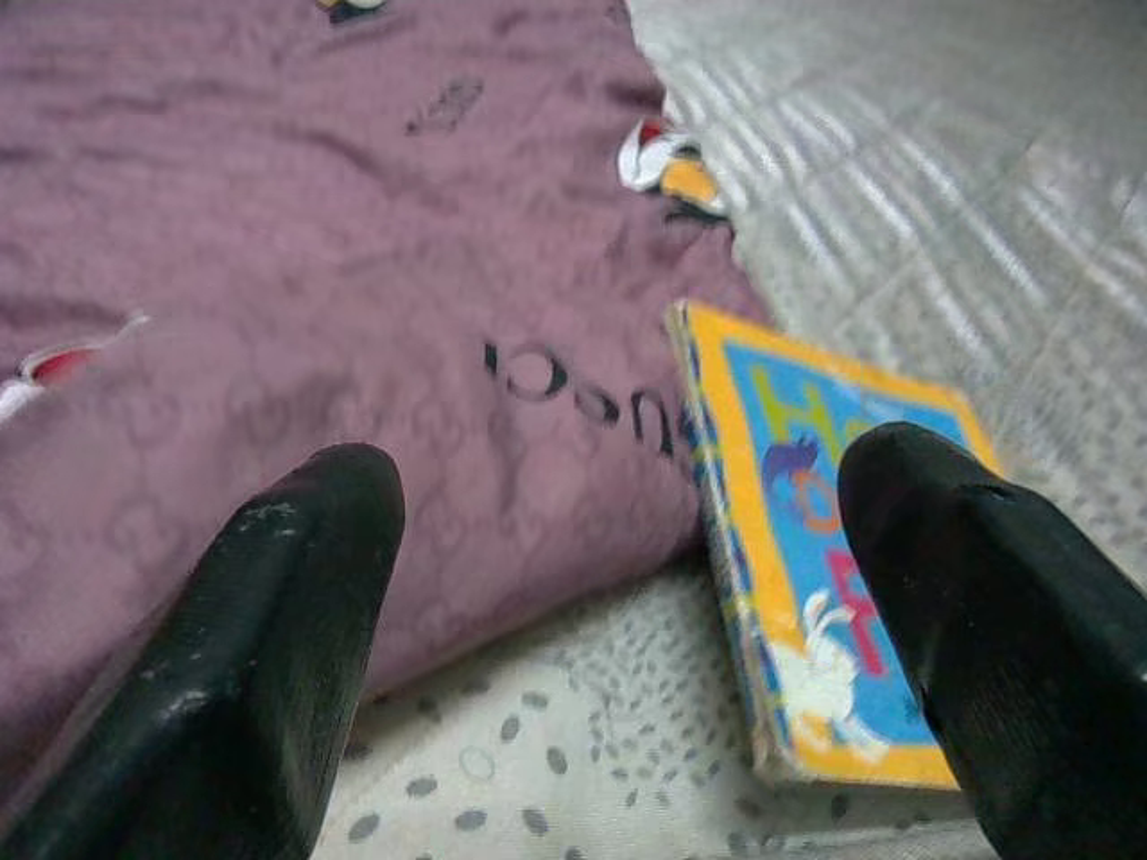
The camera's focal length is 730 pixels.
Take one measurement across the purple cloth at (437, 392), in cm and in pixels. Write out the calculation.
True span ~ 17.6 cm
Opposite edges: (54, 392), (672, 392)
Span in the image = 672 - 54 = 618 px
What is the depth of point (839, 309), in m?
0.41
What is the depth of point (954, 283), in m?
0.46
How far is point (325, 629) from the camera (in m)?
0.07
